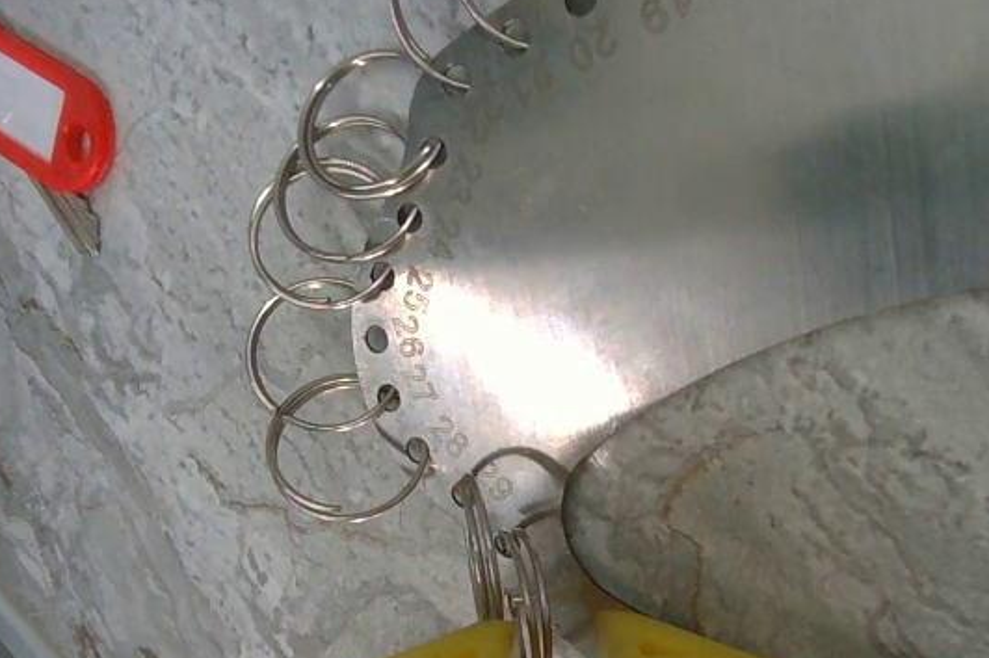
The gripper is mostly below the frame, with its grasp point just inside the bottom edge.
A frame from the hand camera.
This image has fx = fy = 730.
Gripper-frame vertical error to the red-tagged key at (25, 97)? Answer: 6.2 cm up
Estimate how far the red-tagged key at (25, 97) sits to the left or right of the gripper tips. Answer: 10.0 cm left
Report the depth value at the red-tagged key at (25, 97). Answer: 13.6 cm
